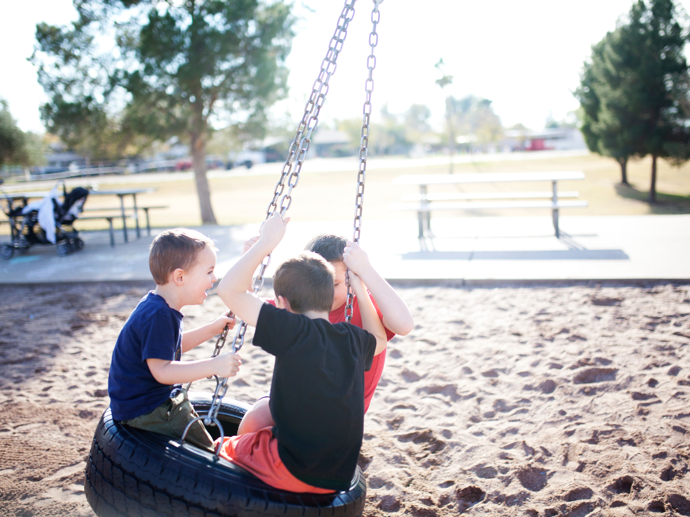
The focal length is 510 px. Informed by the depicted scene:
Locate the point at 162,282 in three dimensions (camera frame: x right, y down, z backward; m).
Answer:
(-0.67, 0.09, -1.92)

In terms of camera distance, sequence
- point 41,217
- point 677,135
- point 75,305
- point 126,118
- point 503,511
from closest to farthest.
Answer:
point 503,511, point 75,305, point 41,217, point 126,118, point 677,135

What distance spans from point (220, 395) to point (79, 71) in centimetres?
1331

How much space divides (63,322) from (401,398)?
3.89m

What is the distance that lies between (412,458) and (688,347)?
2.48 meters

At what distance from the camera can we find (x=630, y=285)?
5552 millimetres

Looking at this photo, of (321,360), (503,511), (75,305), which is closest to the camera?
(321,360)

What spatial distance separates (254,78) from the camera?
1276cm

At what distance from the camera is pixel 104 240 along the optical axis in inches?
426

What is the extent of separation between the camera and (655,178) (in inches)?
760

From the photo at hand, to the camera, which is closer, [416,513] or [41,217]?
[416,513]

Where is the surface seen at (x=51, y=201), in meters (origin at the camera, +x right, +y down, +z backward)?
(-4.94, -0.96, -8.81)

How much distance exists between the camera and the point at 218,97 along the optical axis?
13.2 meters

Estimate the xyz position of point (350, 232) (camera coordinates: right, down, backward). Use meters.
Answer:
(0.11, -0.51, -10.03)

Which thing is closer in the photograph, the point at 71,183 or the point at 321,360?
the point at 321,360

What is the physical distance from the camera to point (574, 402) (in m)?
3.18

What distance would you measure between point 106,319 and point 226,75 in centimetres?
886

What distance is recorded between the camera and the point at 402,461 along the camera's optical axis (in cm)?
272

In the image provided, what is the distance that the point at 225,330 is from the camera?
200 centimetres

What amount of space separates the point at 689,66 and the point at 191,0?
14921mm

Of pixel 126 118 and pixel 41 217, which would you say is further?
pixel 126 118

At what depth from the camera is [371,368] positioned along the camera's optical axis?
6.80 feet

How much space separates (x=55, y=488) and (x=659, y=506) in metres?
2.80
